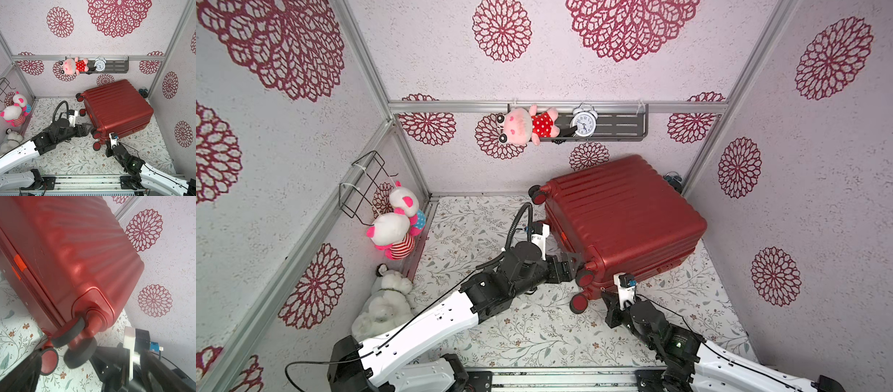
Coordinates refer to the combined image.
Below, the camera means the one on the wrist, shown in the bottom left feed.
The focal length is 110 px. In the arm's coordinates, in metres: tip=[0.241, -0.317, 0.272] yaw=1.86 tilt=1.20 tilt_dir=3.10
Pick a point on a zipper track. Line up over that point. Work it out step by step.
Zipper track: pixel (37, 296)
Where the gripper would land: (22, 367)
Error right in the picture ≈ -0.041 m (as if seen from straight overhead; perspective puts the point's pixel right of the landing spot)
Error up in the picture ≈ 0.099 m
Picture right, in the arm's axes = (cos(yaw), sin(yaw)) = (cos(1.86), sin(1.86)) = (-0.285, 0.958)
Picture up, in the arm's axes = (-sin(yaw), cos(yaw)) = (-0.958, -0.285)
Move = error right * picture right + error up * picture up = -0.041 * (-0.285, 0.958) + 0.099 * (-0.958, -0.285) = (-0.083, -0.067) m
New position = tip + move = (0.241, -0.317) + (-0.083, -0.067) = (0.158, -0.384) m
Distance to move = sqrt((-0.083)^2 + (-0.067)^2) = 0.107 m
Already lined up (within 0.02 m)? 0.107 >= 0.02, so no
